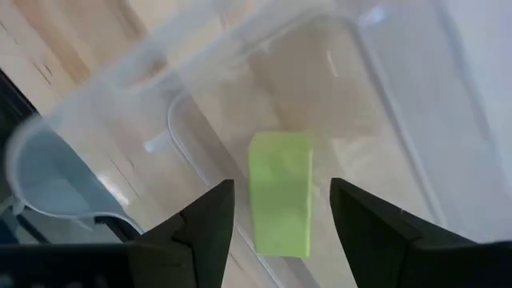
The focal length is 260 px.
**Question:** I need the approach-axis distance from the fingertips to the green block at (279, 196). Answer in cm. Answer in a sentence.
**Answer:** The fingertips would draw level with the green block at (279, 196) after a forward move of 1.4 centimetres.

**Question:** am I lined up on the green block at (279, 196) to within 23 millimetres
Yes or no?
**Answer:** Yes.

